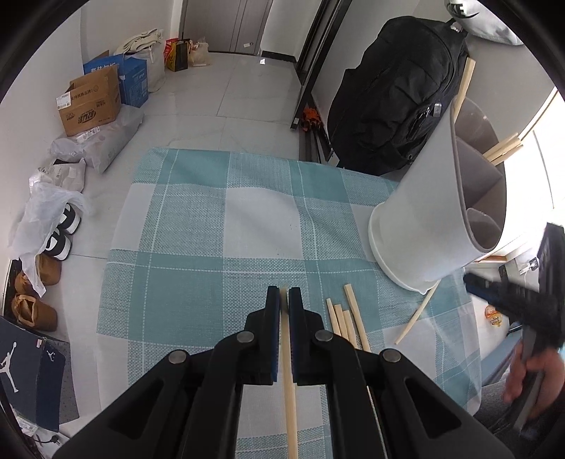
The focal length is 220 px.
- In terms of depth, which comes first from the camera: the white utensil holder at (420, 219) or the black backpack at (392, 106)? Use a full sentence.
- Comparing how far the white utensil holder at (420, 219) and the black backpack at (392, 106) are from the camera, the nearer is the white utensil holder.
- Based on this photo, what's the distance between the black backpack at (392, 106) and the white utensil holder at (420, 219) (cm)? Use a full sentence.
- The black backpack at (392, 106) and the white utensil holder at (420, 219) sit about 31.6 cm from each other.
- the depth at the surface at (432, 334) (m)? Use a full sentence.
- The distance from the camera to the surface at (432, 334) is 0.183 m.
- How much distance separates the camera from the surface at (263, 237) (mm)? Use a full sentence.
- Relative to the camera, the surface at (263, 237) sits at a depth of 189 mm.
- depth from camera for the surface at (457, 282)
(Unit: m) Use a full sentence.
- The surface at (457, 282) lies at roughly 0.231 m from the camera.
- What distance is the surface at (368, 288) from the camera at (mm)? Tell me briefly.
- The depth of the surface at (368, 288) is 191 mm.
